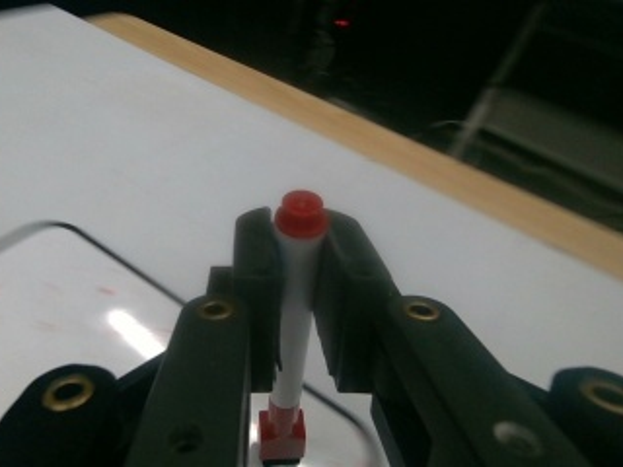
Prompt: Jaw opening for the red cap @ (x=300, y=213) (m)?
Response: I'd say 0.011 metres.

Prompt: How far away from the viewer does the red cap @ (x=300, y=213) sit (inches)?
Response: The depth is 3.5 inches.

